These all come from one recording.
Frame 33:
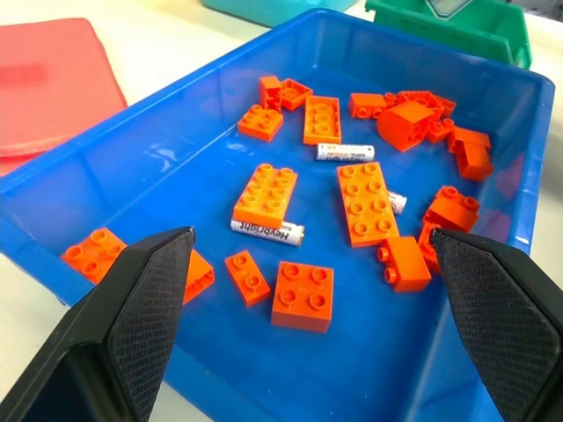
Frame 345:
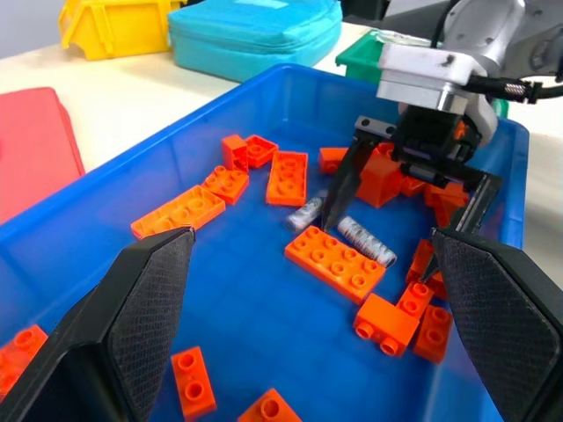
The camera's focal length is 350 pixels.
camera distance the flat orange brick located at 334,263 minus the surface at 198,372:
51 mm
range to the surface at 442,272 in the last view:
95 mm
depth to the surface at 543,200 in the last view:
302 mm
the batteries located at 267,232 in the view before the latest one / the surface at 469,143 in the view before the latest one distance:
196 mm
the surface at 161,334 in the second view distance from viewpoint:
75 mm
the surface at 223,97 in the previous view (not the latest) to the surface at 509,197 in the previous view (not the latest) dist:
213 mm
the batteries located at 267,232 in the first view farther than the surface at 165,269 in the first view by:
139 mm
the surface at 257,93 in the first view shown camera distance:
309 mm
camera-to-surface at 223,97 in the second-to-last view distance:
274 mm
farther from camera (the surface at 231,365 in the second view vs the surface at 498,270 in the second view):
The surface at 231,365 in the second view
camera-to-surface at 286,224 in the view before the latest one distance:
221 mm
